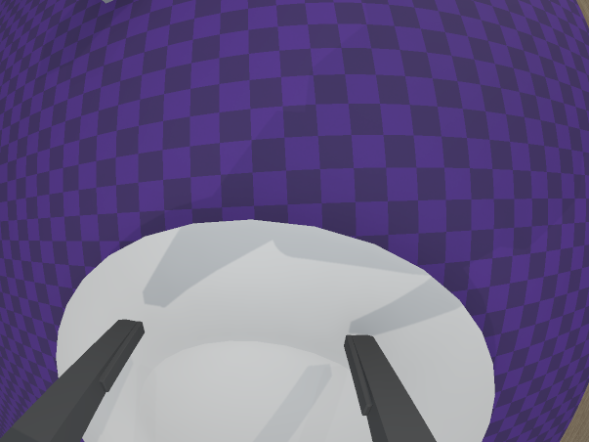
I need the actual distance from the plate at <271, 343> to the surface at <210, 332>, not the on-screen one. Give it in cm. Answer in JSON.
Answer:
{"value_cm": 2.3}
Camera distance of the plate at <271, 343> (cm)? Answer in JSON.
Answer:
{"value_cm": 10.0}
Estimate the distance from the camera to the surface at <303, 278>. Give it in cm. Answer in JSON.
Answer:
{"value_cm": 8.9}
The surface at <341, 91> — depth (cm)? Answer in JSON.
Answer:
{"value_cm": 9.7}
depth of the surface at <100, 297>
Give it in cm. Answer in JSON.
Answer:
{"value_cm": 9.2}
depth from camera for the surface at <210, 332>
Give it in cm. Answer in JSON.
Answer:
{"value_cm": 9.9}
